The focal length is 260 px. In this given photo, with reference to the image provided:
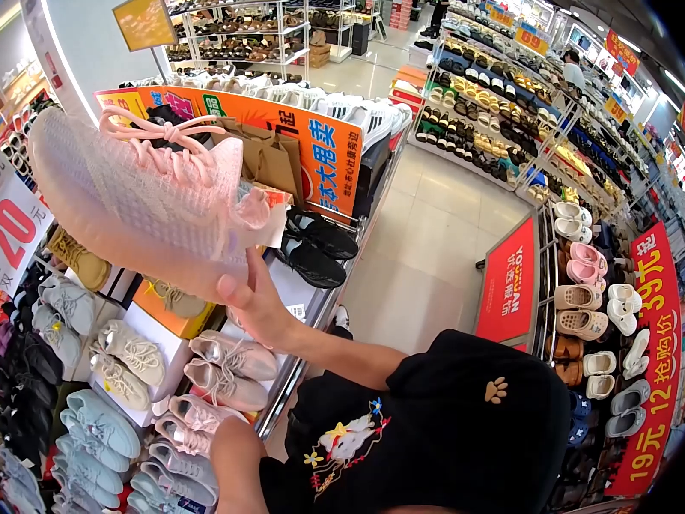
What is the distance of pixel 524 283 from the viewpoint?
113.0 cm

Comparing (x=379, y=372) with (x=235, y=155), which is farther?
(x=379, y=372)

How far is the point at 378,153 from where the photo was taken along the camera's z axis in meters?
0.680

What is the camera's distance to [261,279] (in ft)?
0.820

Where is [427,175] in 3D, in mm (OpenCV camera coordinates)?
(777, -733, 2225)

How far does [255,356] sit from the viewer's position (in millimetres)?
615

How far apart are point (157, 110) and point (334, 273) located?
0.775 meters

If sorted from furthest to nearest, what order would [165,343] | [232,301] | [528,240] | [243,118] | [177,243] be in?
1. [528,240]
2. [243,118]
3. [165,343]
4. [232,301]
5. [177,243]

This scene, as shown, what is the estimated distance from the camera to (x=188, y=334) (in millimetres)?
592

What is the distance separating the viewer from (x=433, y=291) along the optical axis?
1719 millimetres

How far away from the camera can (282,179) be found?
0.720 metres

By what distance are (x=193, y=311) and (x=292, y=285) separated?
301mm

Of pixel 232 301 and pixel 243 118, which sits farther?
pixel 243 118

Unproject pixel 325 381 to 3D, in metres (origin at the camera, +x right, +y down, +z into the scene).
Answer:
(-0.037, 0.298, 0.584)

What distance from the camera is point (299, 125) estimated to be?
0.581 meters

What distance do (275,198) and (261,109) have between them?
497 millimetres

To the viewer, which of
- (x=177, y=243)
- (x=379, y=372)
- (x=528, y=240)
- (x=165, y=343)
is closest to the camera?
(x=177, y=243)

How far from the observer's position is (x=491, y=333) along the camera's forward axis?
124.3 cm

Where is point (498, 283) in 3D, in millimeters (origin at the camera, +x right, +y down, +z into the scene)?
(1003, 172, 1474)

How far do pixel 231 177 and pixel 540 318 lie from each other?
1283 mm

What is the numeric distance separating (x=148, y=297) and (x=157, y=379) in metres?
0.218

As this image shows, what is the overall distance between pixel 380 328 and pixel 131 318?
4.138 ft

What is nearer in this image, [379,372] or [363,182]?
[379,372]
